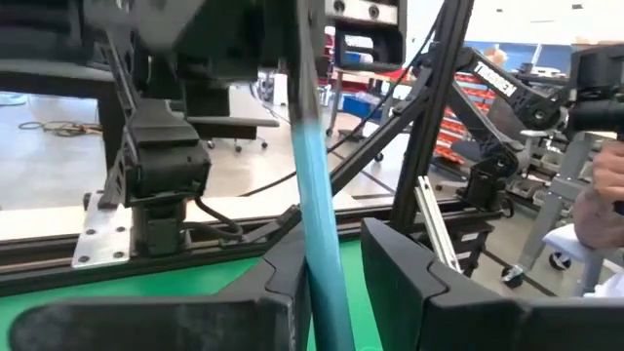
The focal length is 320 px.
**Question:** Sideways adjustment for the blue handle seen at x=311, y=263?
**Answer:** 0.011 m to the left

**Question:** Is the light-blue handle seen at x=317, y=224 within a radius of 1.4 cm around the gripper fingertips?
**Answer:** No

